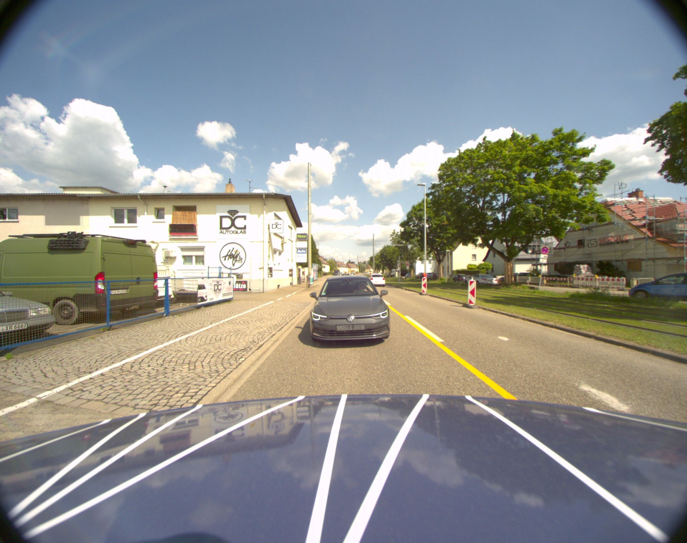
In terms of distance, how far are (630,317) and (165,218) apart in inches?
1025

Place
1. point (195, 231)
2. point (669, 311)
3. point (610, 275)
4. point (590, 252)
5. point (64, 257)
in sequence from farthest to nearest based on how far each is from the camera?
point (590, 252), point (610, 275), point (195, 231), point (669, 311), point (64, 257)

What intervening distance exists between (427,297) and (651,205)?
32303 millimetres

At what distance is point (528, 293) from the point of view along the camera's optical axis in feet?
58.7

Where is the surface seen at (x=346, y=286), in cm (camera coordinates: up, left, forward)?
(-33, -4, 631)

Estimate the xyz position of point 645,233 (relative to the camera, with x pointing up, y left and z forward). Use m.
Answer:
(3.85, -28.81, 23.09)

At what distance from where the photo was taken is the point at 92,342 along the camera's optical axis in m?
5.66

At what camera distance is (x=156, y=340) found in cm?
576

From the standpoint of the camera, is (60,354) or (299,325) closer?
(60,354)

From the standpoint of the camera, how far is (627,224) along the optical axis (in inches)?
983

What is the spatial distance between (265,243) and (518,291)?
19931 millimetres

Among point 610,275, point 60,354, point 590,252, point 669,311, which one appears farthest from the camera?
point 590,252

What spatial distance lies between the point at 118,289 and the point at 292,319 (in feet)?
17.0

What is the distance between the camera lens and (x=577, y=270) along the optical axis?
86.1ft

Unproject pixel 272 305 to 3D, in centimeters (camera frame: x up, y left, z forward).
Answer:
(-156, 357, 1193)

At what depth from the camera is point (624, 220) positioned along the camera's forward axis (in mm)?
25291

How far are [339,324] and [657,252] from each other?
1357 inches

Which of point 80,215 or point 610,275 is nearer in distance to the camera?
point 80,215

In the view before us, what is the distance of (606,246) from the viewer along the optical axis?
26146mm

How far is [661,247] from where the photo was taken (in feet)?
73.0

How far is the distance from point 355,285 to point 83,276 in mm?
7422

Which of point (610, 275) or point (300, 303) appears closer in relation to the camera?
point (300, 303)

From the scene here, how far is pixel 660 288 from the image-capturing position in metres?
11.8
